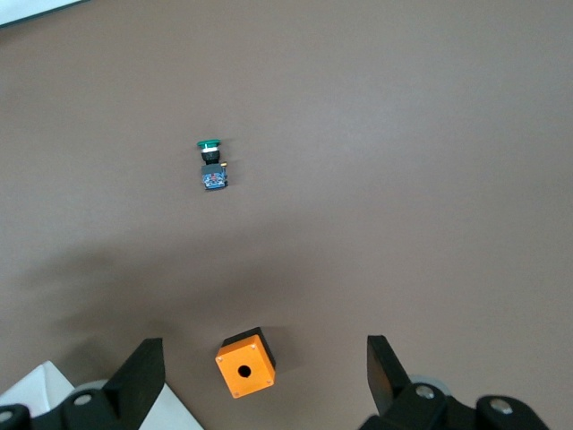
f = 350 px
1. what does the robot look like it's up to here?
it looks like the gripper is open over a surface with a couple of small objects, maybe about to pick one up.
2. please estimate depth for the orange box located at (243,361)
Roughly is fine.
56 cm
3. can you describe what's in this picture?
a plain brownish-grey surface with a small toy figure on it and an orange and black block that has a dark round spot on one face. black gripper fingers and some white parts show along the bottom edge, and a soft shadow falls across the surface. there's also a bit of something pale in the top left corner.
